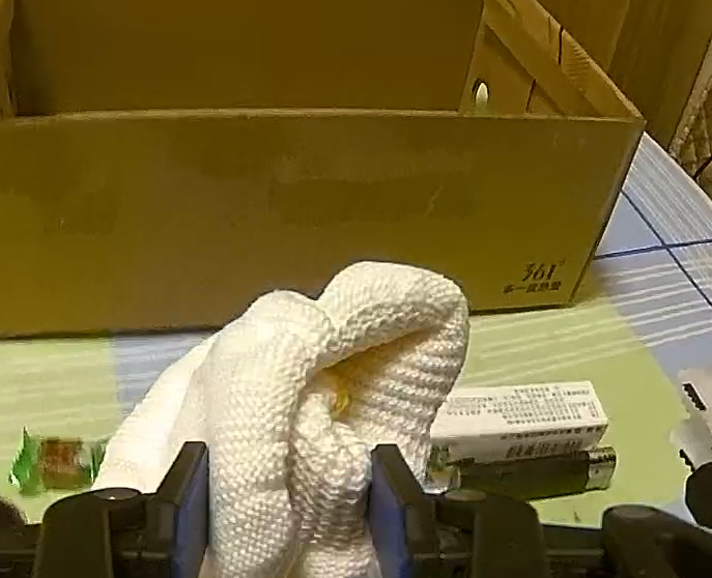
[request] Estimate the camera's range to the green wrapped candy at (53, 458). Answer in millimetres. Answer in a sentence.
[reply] I'd say 307 millimetres.
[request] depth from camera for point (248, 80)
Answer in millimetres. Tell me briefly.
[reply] About 526 millimetres from the camera.
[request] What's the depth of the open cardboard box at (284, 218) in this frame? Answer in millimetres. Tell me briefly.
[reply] 348 millimetres, roughly.
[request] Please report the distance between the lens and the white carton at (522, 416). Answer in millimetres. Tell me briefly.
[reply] Estimated at 332 millimetres.
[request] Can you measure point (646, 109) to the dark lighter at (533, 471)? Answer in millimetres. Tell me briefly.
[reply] 920 millimetres
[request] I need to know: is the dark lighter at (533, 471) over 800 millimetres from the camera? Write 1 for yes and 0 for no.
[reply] 0
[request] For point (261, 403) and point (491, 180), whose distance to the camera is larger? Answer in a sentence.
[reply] I'd go with point (491, 180).
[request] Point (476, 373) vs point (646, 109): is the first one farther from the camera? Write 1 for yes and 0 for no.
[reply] 0
